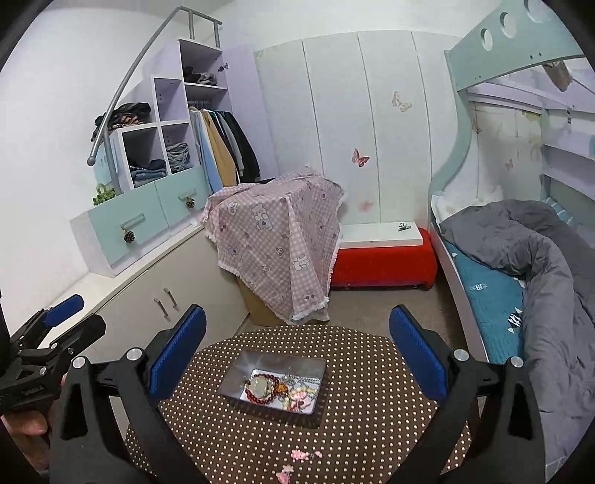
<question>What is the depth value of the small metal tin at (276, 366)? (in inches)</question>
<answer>13.5 in.</answer>
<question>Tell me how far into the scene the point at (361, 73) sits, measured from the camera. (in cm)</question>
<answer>119.2 cm.</answer>
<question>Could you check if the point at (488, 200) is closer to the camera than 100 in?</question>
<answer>Yes.</answer>
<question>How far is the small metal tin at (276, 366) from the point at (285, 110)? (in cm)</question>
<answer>161.0 cm.</answer>
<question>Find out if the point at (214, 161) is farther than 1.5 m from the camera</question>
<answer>No.</answer>
